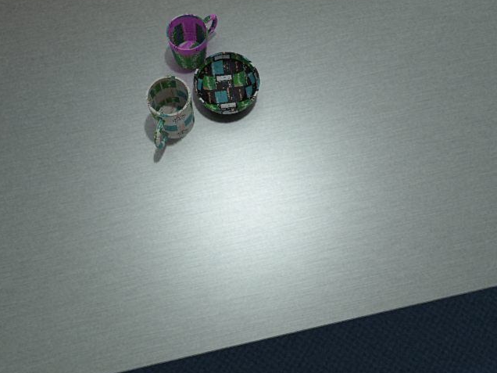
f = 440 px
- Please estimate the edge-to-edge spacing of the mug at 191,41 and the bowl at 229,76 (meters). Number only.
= 0.011
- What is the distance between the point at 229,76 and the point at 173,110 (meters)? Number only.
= 0.132
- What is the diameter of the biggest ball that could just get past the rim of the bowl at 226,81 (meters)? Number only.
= 0.119
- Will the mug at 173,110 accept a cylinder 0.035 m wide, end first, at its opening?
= yep
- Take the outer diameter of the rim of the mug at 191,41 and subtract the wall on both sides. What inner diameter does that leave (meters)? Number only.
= 0.074
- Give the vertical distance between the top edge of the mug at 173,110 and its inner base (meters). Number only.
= 0.093
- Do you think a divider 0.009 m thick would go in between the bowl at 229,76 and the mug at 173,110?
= yep
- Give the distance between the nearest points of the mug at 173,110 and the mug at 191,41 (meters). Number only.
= 0.068
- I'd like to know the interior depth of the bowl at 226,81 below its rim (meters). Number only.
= 0.037
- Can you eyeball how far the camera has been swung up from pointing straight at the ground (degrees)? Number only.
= 16
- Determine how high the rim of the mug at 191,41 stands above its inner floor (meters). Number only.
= 0.074
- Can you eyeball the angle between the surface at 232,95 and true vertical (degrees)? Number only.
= 90
